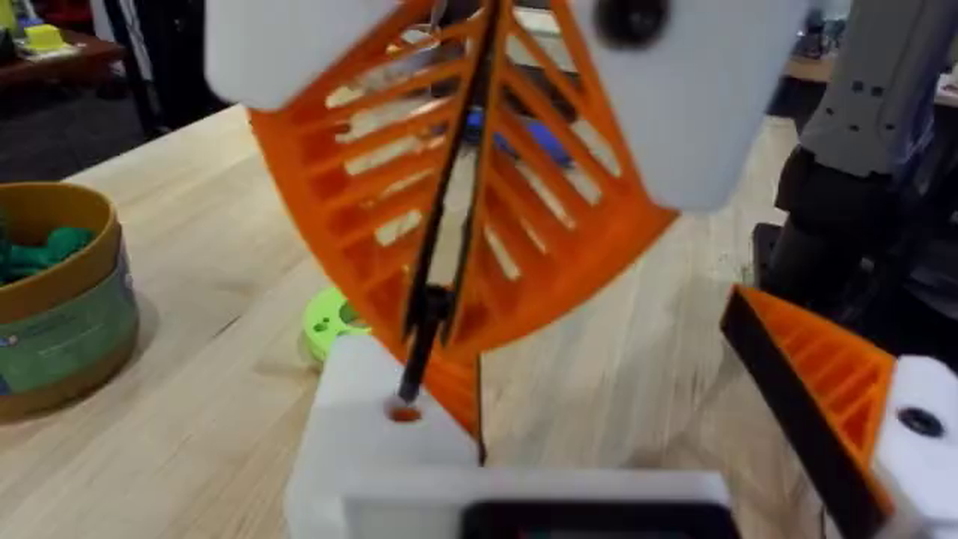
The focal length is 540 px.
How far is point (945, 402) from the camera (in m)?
0.145
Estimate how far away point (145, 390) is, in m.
0.360
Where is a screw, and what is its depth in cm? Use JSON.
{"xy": [433, 304], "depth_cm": 14.2}
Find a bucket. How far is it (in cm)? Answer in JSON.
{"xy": [60, 316], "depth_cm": 31.2}
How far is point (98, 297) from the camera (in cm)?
32.9
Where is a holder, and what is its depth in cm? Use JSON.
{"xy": [376, 436], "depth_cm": 10.7}
